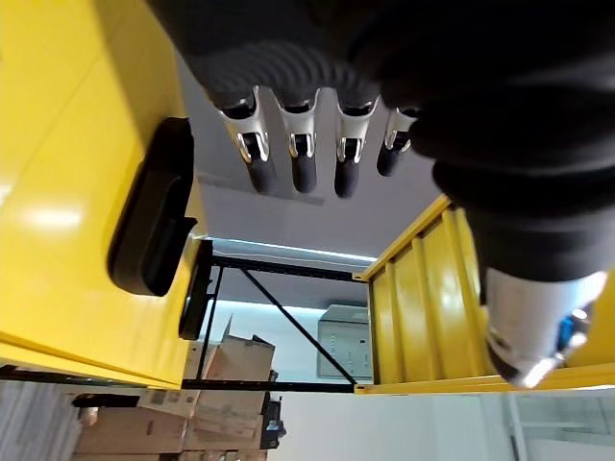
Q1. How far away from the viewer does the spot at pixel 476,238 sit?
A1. About 8.6 centimeters

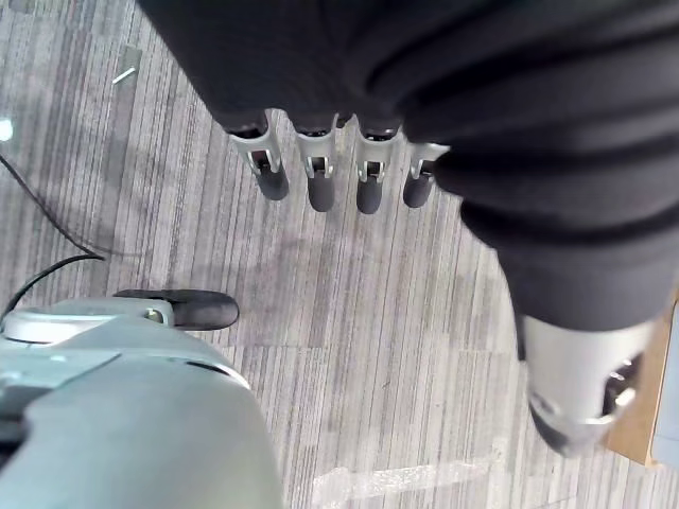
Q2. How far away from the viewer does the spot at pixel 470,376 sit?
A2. About 75.0 centimeters

